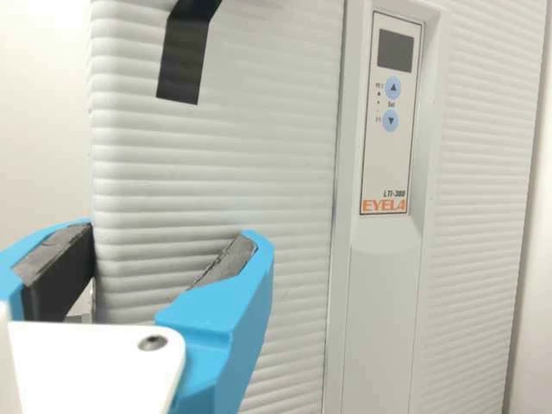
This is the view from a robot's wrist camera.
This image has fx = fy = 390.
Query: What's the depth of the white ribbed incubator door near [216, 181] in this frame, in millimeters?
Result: Roughly 113 mm from the viewpoint.
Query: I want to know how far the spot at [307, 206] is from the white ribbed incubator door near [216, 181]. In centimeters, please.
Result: Best guess: 3.6 cm.
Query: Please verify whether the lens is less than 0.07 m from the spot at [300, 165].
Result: No
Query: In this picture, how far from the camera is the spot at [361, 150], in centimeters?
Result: I'd estimate 14.3 cm.
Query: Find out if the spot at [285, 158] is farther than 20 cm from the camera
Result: No
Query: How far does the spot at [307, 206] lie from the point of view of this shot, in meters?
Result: It's 0.134 m away.
